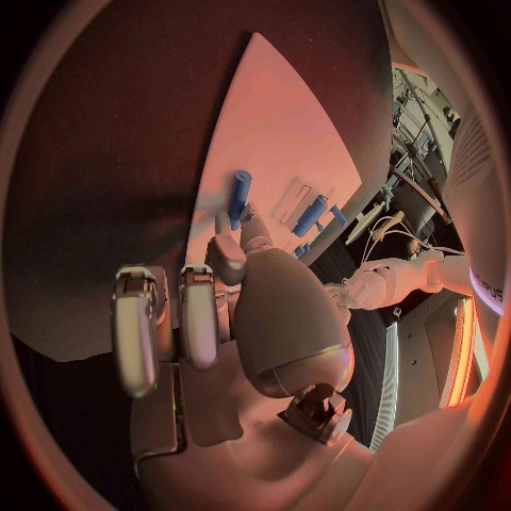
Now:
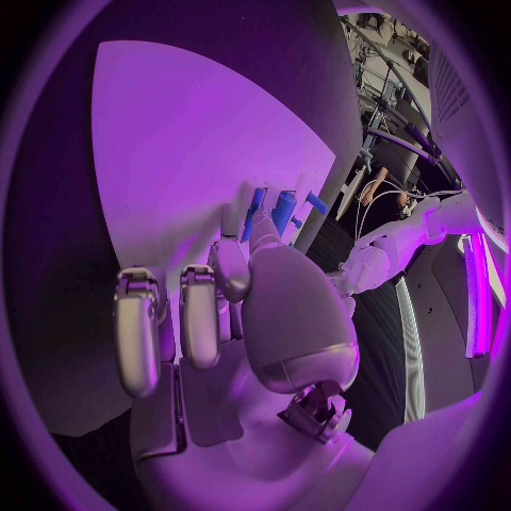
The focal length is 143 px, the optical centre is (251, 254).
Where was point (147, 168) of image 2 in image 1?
[247, 132]
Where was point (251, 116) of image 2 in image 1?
[316, 130]
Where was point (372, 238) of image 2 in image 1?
[376, 265]
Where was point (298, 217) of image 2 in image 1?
[321, 222]
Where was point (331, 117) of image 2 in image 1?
[366, 149]
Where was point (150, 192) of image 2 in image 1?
[242, 149]
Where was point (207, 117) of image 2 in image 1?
[292, 118]
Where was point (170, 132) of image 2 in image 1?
[270, 116]
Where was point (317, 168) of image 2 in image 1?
[345, 187]
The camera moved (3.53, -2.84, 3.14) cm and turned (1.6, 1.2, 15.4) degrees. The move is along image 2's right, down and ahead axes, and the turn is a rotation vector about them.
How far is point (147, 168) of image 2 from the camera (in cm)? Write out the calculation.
In image 1: (247, 132)
Lens distortion: too large to triangulate
Depth: about 6.3 cm
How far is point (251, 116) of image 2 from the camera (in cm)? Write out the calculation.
In image 1: (316, 130)
Lens distortion: too large to triangulate
Depth: about 9.2 cm
